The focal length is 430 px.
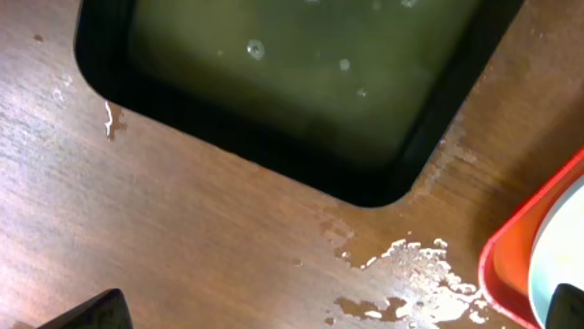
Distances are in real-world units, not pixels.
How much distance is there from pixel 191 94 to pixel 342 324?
207mm

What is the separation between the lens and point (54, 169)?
0.31m

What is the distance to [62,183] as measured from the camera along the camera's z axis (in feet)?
1.03

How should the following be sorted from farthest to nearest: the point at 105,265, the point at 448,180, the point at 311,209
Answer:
the point at 105,265, the point at 311,209, the point at 448,180

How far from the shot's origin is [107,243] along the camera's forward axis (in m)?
0.33

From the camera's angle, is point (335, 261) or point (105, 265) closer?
point (335, 261)

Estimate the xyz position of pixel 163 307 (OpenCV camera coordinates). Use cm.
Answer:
(-10.0, 11.4, 35.3)

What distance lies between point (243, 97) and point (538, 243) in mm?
207

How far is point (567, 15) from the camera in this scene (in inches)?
8.30

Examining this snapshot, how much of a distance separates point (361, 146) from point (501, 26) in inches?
4.16

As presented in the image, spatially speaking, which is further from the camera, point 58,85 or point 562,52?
point 58,85

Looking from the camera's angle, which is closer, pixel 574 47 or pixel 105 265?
pixel 574 47

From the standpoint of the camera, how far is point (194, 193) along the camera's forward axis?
0.30 m

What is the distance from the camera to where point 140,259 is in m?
0.33

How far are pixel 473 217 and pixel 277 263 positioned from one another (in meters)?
0.14

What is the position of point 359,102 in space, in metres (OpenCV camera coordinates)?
(0.041, -0.037, 0.249)

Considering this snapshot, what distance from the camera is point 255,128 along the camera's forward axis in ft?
0.87

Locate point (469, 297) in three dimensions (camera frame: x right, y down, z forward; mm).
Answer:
(132, 98, 301)

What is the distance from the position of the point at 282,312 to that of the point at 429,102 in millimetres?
200

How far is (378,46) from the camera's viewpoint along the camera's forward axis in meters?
0.23

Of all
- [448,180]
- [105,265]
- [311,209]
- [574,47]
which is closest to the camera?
[574,47]

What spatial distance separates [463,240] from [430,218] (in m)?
0.03

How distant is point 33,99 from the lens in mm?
288
